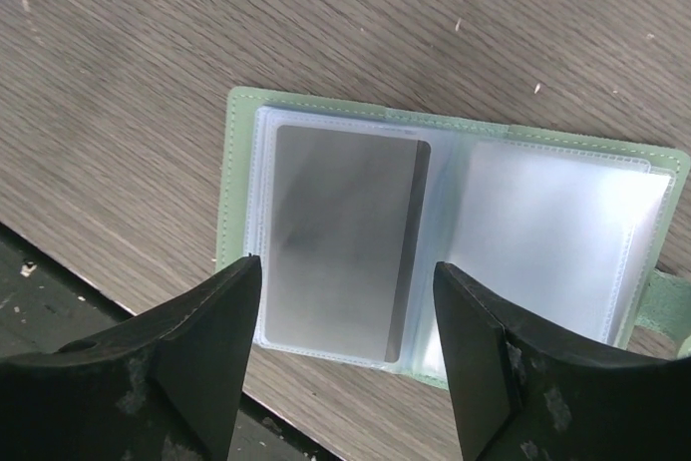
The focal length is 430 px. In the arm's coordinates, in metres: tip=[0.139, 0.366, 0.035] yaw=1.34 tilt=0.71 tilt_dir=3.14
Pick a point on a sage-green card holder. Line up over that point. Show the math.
Sage-green card holder: at (374, 191)
Spot straight below the gripper: (349, 262)
Error right in the picture ≈ 0.009 m
Error up in the picture ≈ 0.027 m
Picture right, in the arm's axes = (cos(yaw), sin(yaw)) = (cos(1.34), sin(1.34)) = (0.229, 0.973)
Picture up, in the arm's axes = (-sin(yaw), cos(yaw)) = (-0.973, 0.229)
Move = error right × picture right + error up × picture up = 0.009 × (0.229, 0.973) + 0.027 × (-0.973, 0.229) = (-0.024, 0.015) m
Goal = tip + move = (0.139, 0.366) + (-0.024, 0.015) = (0.115, 0.381) m
Length of the move = √((-0.024)² + 0.015²) = 0.028 m
Lined up before the move (within 0.02 m)? 0.028 ≥ 0.02, so no
